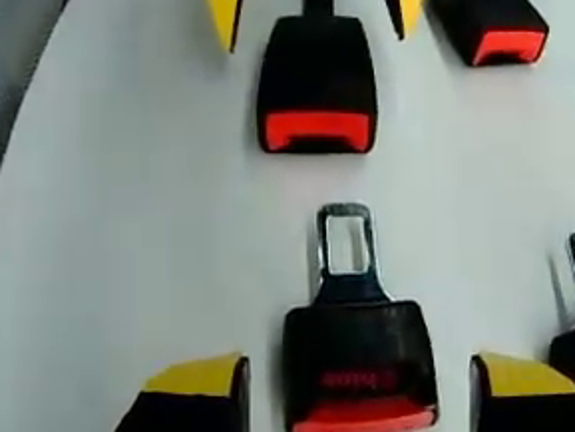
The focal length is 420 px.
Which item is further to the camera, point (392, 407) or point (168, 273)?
point (168, 273)

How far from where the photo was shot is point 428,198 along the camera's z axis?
17.1 centimetres

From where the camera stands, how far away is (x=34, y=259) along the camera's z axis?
16.6 centimetres

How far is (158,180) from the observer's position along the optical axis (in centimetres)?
18.1

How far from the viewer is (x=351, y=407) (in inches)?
4.61

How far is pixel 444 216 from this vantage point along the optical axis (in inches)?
6.58

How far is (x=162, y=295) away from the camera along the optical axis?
0.16 meters

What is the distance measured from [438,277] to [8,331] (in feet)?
0.60

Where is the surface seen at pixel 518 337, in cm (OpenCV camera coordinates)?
(8.8, 5.0, 14.3)

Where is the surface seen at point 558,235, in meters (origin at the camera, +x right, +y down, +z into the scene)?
(0.119, 0.011, 0.159)

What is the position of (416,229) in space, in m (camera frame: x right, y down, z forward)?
(0.052, 0.006, 0.165)

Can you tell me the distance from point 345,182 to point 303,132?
0.090 ft

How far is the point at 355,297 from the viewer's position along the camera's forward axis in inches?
5.75

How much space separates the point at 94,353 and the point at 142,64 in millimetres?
152

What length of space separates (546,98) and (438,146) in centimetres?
8.0

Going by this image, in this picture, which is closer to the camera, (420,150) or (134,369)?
(134,369)

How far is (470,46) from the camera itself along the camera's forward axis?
190mm

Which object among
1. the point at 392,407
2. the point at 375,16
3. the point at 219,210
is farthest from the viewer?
the point at 375,16

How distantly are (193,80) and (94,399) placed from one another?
157 millimetres

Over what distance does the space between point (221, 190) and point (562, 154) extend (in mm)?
166

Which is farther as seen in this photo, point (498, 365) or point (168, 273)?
point (168, 273)

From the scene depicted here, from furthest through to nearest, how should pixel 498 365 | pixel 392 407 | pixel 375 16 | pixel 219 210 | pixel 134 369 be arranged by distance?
pixel 375 16 → pixel 219 210 → pixel 134 369 → pixel 392 407 → pixel 498 365

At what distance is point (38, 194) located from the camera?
181 mm
